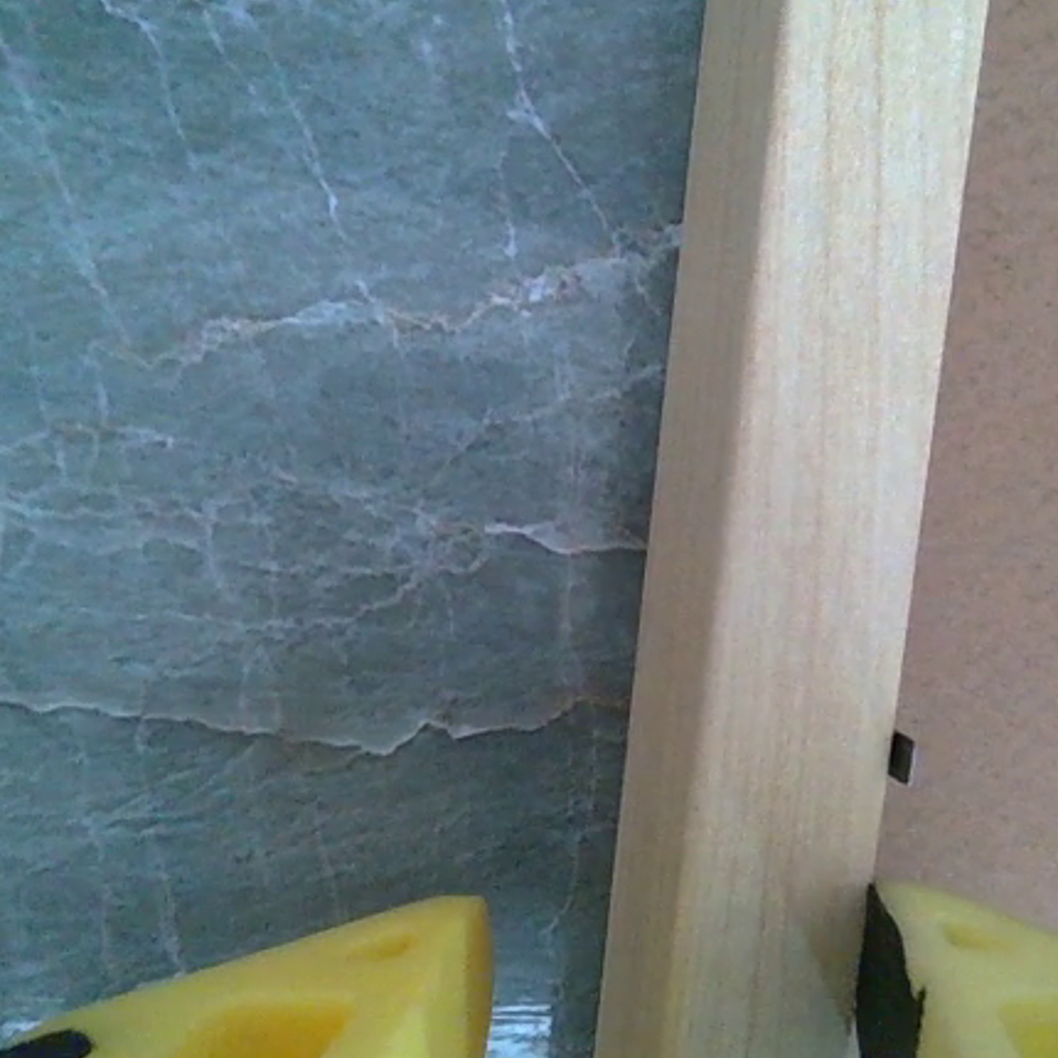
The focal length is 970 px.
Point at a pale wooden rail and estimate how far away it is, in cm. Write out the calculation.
Pixel: (830, 146)
Edges: (647, 563), (909, 591)
Span in the image = √((909 - 647)² + (591 - 563)²) = 263 px
True span ≈ 2.6 cm
Depth = focal length × true span / span in the image = 970 × 2.6 / 263 = 9.6 cm
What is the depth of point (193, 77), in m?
0.088
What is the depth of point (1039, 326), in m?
0.115
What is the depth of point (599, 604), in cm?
10.4
